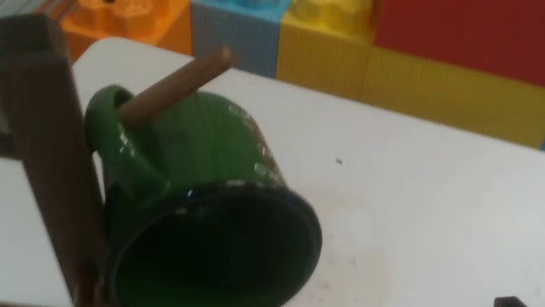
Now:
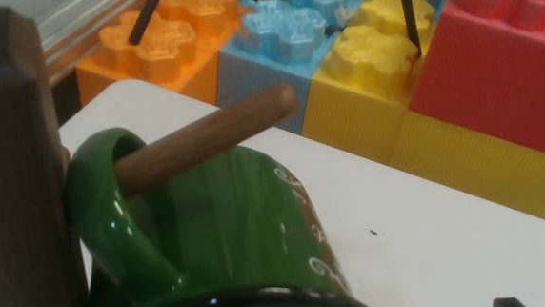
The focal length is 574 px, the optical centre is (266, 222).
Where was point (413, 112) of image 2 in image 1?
[378, 47]
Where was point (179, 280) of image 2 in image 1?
[167, 184]
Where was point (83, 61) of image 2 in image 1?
[64, 22]
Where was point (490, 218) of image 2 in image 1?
[441, 140]
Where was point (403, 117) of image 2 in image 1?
[369, 53]
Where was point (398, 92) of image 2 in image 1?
[363, 28]
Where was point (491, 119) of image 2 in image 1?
[449, 48]
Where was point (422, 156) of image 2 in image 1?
[389, 89]
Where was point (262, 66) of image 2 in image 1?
[233, 13]
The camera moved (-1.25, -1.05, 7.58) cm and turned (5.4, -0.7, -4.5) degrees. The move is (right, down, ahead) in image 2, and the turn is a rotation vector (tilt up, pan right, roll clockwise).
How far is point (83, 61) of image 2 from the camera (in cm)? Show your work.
Match in image 1: (64, 22)
Lens distortion: small
Without the rotation = (64, 22) rotated by (-5.4, 0.7, 4.5) degrees = (91, 67)
Shift in x = 91 − 83 = 8 px, too small to triangulate
Depth ≈ 78.6 cm
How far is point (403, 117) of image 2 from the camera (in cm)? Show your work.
Match in image 1: (369, 53)
Lens distortion: small
Without the rotation = (369, 53) rotated by (-5.4, 0.7, 4.5) degrees = (384, 119)
Shift in x = 384 − 403 = -19 px
Pixels from centre = 384 − 266 = 118 px
Depth = (focal length × move right − pixels from centre × move ahead) / shift = (574 × (-1.25) − 118 × 7.58) / (-19) = (-717.5 − 894.44) / (-19) = -1611.94 / (-19) = 84.8 cm
